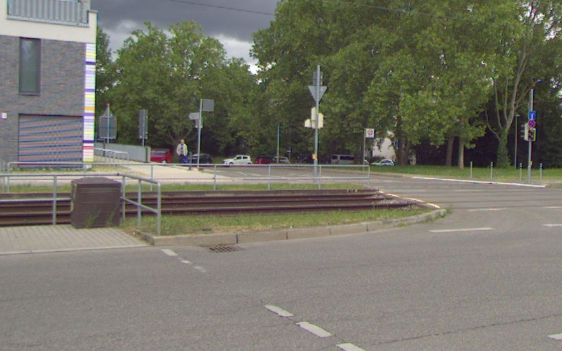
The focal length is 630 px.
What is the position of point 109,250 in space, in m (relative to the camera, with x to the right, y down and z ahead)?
(-2.29, 0.97, 8.61)

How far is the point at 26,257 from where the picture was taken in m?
8.20

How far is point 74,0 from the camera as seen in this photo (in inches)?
1187

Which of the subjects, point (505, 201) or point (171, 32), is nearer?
point (505, 201)

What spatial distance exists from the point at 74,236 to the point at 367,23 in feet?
146

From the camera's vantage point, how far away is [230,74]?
3064 inches

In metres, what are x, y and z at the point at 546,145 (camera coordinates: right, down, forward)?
(25.69, -2.82, 59.08)

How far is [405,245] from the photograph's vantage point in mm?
9473

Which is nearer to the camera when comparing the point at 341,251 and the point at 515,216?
the point at 341,251

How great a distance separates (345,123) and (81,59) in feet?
75.4

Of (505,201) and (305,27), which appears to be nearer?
(505,201)

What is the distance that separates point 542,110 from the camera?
197 ft

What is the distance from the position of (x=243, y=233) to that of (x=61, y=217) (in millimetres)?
4691

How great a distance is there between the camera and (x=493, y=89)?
54.1 metres

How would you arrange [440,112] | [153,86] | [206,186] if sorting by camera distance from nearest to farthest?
[206,186] → [440,112] → [153,86]

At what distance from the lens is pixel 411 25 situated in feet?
151

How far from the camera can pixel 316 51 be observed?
5698cm

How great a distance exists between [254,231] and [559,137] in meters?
55.8

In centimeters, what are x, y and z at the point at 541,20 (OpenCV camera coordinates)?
(2413, -1375, 5602)

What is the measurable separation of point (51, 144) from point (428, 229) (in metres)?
23.4

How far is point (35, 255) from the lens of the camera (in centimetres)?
832

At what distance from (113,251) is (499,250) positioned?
5.53 meters

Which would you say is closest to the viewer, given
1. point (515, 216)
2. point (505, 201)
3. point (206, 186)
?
point (515, 216)
